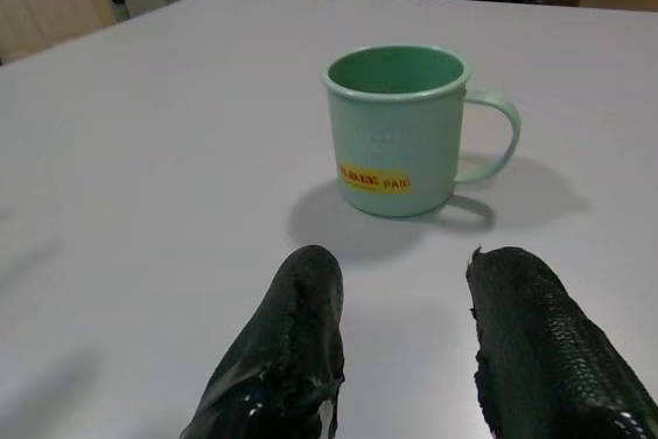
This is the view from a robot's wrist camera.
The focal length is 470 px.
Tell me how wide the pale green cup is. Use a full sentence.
The breadth of the pale green cup is about 4.0 inches.
